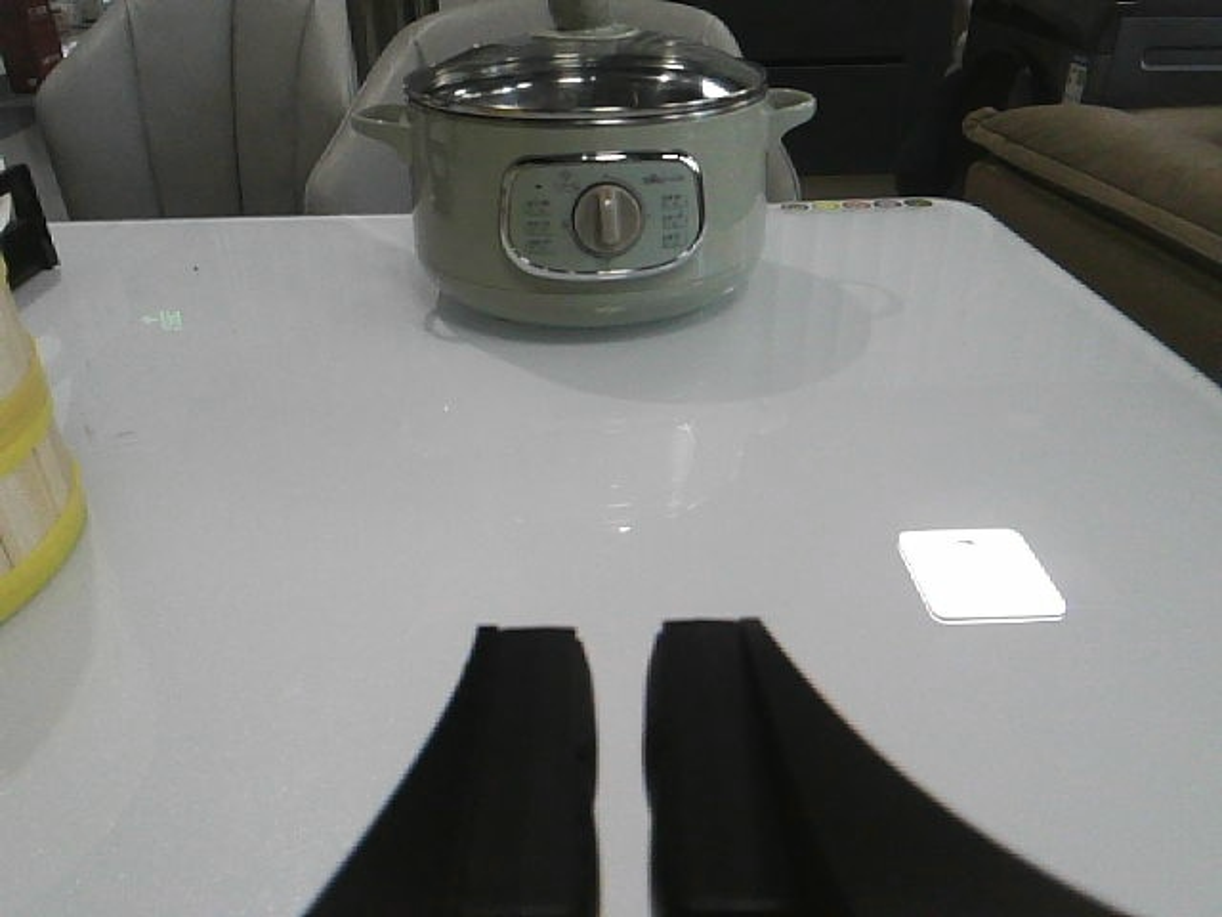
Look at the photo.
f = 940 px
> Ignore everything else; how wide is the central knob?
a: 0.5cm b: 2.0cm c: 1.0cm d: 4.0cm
d
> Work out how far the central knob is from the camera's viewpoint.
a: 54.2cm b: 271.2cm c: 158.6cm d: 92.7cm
a
